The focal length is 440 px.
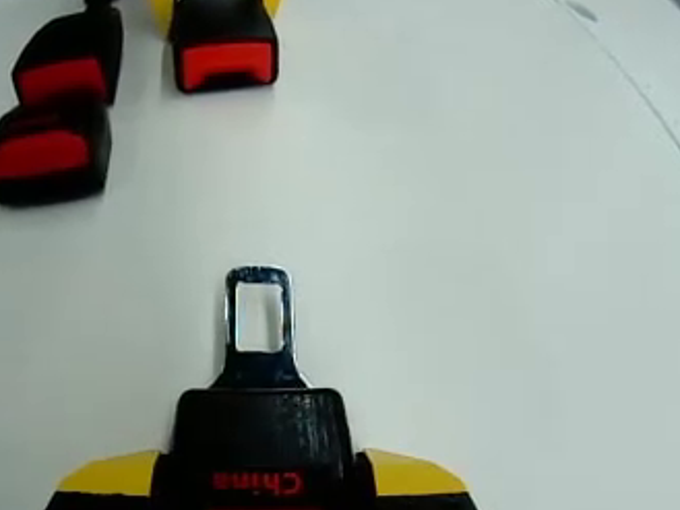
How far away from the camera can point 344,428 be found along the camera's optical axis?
117mm

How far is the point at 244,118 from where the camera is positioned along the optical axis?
7.75 inches

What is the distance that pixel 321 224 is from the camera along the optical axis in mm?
174

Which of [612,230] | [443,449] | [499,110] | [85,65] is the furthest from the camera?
[499,110]

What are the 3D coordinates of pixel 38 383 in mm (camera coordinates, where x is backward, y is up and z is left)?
(-118, -44, 99)

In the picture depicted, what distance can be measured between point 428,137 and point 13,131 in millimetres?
189

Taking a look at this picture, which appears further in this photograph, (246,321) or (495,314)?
(495,314)

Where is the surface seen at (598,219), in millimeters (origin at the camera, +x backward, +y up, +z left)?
(-215, 20, -146)

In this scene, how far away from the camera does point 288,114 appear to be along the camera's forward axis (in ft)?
0.67

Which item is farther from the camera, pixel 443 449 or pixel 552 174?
pixel 552 174

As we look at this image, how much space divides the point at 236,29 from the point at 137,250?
0.12m

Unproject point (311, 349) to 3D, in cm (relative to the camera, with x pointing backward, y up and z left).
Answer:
(-14.6, -3.2, 0.9)

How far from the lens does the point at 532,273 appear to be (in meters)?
0.18

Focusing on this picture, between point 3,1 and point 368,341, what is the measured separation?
1.275 feet

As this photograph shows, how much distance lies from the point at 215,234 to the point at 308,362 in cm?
6.0

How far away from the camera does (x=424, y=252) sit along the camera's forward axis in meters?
0.18

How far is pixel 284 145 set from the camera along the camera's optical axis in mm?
192

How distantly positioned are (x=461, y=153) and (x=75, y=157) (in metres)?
0.18

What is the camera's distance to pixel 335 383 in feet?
0.47

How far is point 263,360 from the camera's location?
13.4cm

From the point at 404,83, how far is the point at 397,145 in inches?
2.11

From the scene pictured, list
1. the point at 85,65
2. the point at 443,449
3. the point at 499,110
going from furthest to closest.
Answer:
1. the point at 499,110
2. the point at 85,65
3. the point at 443,449

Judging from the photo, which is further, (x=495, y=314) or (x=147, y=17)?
(x=147, y=17)
